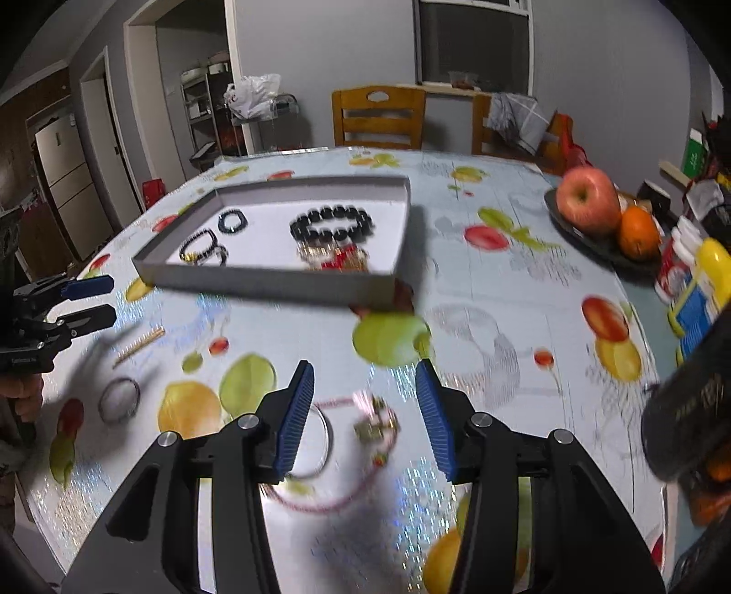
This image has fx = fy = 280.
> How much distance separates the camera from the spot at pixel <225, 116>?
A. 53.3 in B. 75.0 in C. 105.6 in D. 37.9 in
B
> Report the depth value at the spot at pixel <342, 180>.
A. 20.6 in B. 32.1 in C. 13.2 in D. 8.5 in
C
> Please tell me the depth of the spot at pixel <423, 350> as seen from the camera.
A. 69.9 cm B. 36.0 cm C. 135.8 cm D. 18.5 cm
D
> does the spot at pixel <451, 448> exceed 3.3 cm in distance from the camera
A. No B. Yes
B
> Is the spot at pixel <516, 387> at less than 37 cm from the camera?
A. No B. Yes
B
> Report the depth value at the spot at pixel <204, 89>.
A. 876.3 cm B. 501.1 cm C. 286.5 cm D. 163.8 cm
D
